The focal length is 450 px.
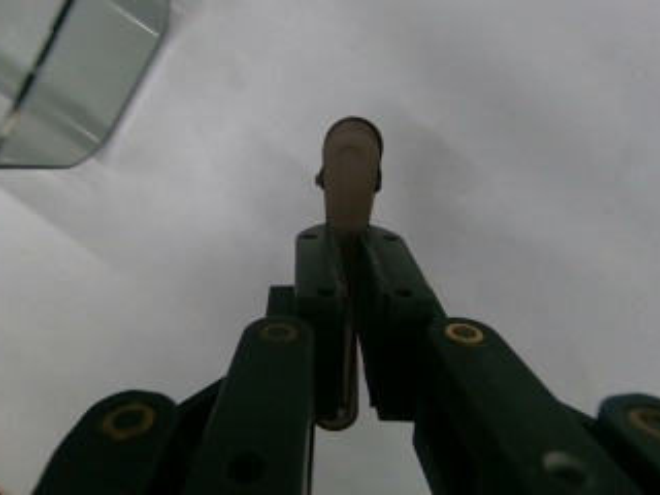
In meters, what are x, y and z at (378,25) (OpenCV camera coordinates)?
(0.014, -0.066, 0.133)

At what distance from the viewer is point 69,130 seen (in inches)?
4.80

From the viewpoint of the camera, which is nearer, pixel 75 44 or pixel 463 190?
pixel 75 44

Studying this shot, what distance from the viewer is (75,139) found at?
0.126m

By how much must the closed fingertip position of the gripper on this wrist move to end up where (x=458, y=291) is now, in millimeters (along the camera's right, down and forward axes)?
(38, 6, 33)

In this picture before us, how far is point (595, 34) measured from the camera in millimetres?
133

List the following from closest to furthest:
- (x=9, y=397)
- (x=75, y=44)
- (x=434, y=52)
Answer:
(x=75, y=44), (x=434, y=52), (x=9, y=397)

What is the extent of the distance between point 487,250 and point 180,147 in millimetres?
103

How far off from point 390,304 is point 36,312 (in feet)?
0.443

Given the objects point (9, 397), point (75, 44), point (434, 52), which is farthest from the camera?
point (9, 397)

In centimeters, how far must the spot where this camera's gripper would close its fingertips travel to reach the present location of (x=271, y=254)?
4.0

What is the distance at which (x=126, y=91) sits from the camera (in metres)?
0.135

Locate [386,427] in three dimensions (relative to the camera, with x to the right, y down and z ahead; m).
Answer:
(0.019, 0.062, 0.154)

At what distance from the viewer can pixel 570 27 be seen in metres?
0.133

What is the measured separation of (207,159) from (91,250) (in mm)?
50

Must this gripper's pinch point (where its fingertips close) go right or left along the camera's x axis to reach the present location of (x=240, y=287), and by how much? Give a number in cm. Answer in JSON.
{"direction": "left", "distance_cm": 3.3}

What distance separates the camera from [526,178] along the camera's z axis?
140 mm

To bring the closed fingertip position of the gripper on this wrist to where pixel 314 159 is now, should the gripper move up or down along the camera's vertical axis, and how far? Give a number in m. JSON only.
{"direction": "up", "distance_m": 0.036}

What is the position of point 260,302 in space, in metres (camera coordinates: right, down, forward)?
(-0.023, 0.018, 0.147)

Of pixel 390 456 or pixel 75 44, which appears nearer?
pixel 75 44

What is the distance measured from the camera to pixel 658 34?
133mm

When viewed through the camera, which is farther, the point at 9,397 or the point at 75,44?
the point at 9,397

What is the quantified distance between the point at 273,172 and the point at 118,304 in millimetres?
69

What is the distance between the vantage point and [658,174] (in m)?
0.139

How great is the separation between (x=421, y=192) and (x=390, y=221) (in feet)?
0.043

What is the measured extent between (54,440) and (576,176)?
0.652ft

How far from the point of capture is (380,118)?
0.451 feet
